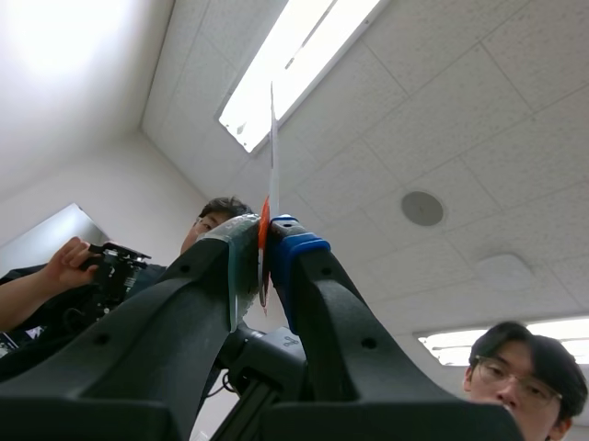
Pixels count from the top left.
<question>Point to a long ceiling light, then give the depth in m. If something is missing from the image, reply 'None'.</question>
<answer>(294, 64), 1.47 meters</answer>
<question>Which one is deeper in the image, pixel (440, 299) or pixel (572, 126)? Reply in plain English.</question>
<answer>Pixel (440, 299) is further away.</answer>
